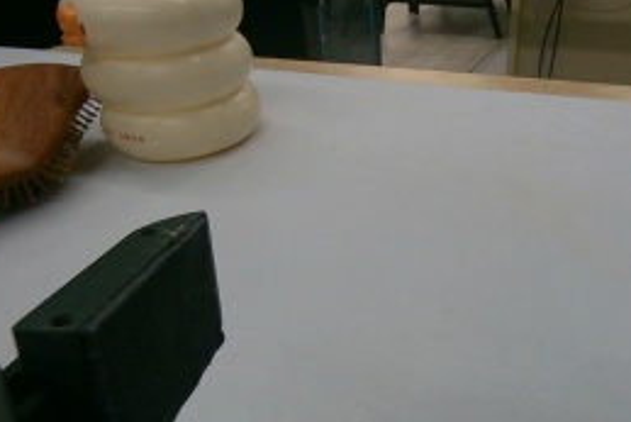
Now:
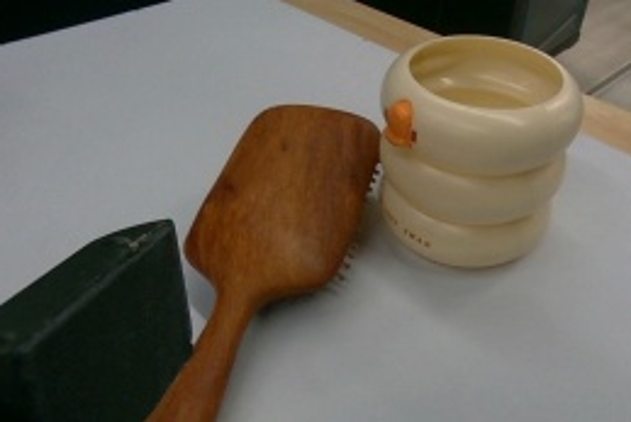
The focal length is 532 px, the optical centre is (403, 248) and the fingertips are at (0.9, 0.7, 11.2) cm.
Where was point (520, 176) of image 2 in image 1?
[199, 52]
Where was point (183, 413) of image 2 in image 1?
out of view
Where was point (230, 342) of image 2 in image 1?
out of view
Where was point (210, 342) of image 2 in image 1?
out of view
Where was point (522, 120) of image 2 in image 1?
out of view
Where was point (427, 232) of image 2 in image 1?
[139, 129]
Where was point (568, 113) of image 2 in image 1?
out of view
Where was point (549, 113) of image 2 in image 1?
out of view
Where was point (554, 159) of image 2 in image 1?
[231, 33]
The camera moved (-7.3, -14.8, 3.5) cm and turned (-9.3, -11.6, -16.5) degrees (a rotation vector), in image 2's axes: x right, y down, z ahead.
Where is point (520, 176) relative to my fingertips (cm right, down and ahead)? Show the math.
Same point in image 1: (199, 52)
Lens distortion: small
Without the rotation = (199, 52) rotated by (9.3, 11.6, 16.5) degrees = (380, -78)
Shift in y = -78 - 176 = -254 px
Pixels from centre = -78 - 248 = -326 px
Depth = (focal length * move down - pixels from centre * move ahead) / shift = (532 * (-14.8) - (-326) * 3.5) / (-254) = (-7873.6 - (-1141)) / (-254) = -6732.6 / (-254) = 26.5 cm
Right of the camera = (x - centre x) * depth / focal length = (520 - 403) * 26.5 / 532 = 5.8 cm
Down from the camera = (y - centre y) * depth / focal length = (176 - 248) * 26.5 / 532 = -3.6 cm
From the fingertips = (right, down, depth) - fingertips = (5.8, -3.6, 26.5) - (0.9, 0.7, 11.2) = (4.9, -4.3, 15.3) cm
If I closed now, would that point be between the fingertips? no
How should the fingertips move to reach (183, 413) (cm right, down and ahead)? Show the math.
Same point in image 1: out of view, so can't triangulate
Depth ~ 21.1 cm
Right of the camera = (x - centre x) * depth / focal length = (183 - 403) * 21.1 / 532 = -8.7 cm
Down from the camera = (y - centre y) * depth / focal length = (413 - 248) * 21.1 / 532 = 6.5 cm
From the fingertips = (right, down, depth) - fingertips = (-8.7, 6.5, 21.1) - (0.9, 0.7, 11.2) = (-9.6, 5.8, 9.9) cm
If I closed now, would that point be between the fingertips? no
